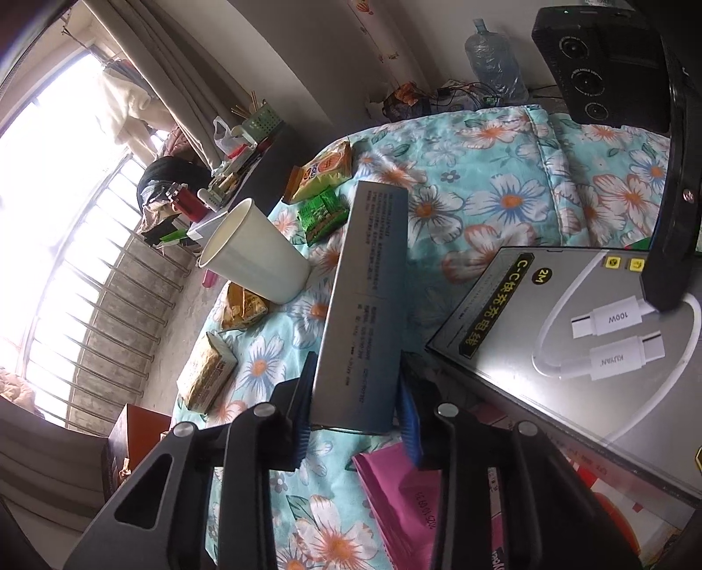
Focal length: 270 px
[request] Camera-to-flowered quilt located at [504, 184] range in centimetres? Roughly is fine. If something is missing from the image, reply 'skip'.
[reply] Around 18 cm.
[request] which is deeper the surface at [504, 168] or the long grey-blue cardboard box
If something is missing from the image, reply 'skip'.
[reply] The surface at [504, 168], it's more distant.
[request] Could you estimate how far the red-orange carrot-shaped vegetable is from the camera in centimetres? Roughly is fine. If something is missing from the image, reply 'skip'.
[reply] skip
